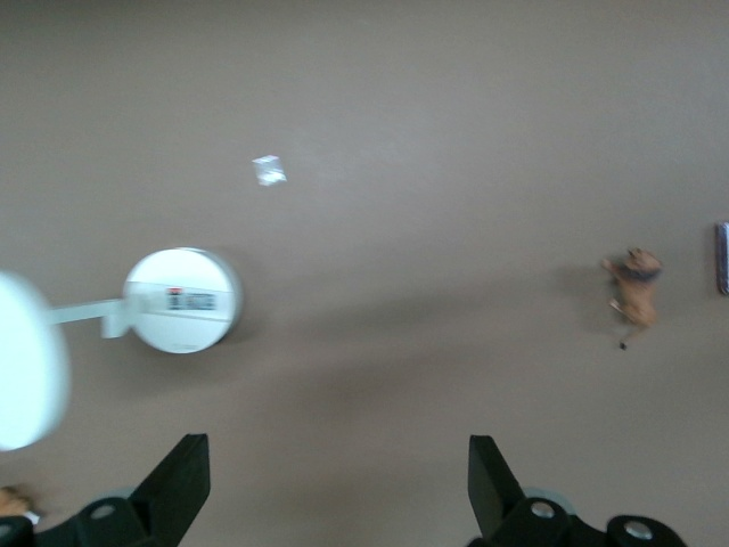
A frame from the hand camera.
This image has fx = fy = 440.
What's the distance to pixel (250, 438) from the camera position? Give it in centimeters. -> Approx. 54.3 cm
For this image, is pixel (95, 52) less than 100 cm away from the camera? -> Yes
Let me know the depth of pixel (441, 385). Give it in centimeters. -> Approx. 53.7 cm
Guess how far pixel (614, 284) is from the lens. Give it in centimeters. -> Approx. 52.5 cm
Any idea how far pixel (22, 72) is from pixel (66, 170)? Give it in centimeters. -> Approx. 11.2 cm
